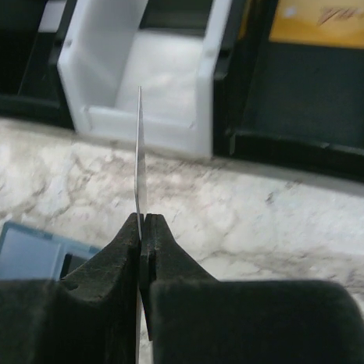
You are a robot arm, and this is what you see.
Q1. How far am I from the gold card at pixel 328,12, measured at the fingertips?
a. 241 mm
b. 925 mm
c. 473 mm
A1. a.

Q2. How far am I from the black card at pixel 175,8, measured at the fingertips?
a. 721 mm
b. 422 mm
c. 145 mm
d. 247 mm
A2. d.

